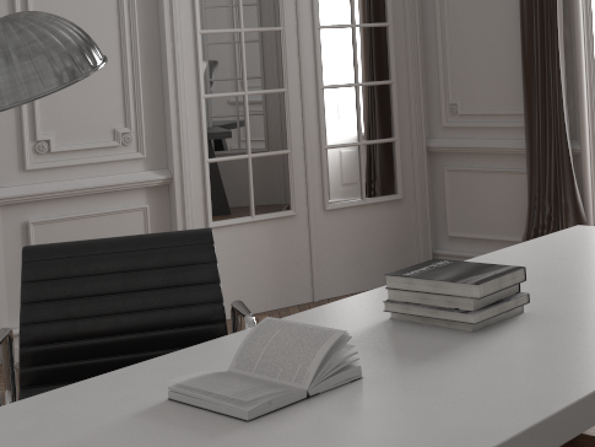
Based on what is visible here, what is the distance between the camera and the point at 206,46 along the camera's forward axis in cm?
564

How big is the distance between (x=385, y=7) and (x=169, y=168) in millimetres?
1563

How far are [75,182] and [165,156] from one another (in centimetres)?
48

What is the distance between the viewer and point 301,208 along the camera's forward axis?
19.7 feet

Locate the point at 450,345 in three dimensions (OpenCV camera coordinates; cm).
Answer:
(32, 25, 226)

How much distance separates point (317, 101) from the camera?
598cm

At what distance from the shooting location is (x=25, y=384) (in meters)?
2.82

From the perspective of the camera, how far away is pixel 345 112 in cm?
608

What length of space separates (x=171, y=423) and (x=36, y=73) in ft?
2.33

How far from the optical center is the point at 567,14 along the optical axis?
5.61 metres

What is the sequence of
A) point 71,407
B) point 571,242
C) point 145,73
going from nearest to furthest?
point 71,407 < point 571,242 < point 145,73

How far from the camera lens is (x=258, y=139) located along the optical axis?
583cm

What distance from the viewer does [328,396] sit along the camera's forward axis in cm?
201

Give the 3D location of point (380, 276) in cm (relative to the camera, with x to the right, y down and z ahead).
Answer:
(48, 30, 630)

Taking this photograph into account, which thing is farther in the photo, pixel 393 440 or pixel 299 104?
pixel 299 104

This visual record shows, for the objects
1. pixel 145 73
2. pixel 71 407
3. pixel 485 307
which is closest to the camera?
pixel 71 407

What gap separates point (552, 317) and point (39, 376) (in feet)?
4.15

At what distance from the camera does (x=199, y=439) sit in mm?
1853

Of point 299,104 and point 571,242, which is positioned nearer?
point 571,242

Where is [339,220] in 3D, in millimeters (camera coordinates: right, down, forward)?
(234, -18, 6128)

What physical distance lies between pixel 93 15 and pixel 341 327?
11.0 ft

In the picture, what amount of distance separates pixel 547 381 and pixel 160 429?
0.68 meters

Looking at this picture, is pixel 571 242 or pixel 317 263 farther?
pixel 317 263
